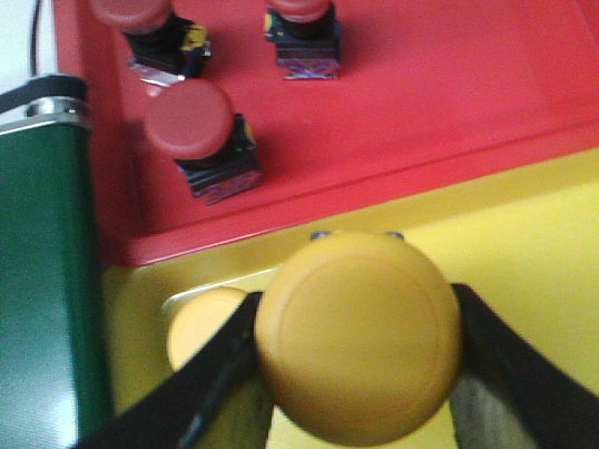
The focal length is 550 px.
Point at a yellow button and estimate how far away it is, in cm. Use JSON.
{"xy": [357, 327], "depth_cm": 9.2}
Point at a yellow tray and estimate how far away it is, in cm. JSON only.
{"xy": [585, 246], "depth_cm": 29.9}
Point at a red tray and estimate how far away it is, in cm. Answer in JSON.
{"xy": [506, 48], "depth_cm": 33.9}
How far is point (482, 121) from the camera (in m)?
0.321
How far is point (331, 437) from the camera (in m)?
0.088
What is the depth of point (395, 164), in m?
0.311
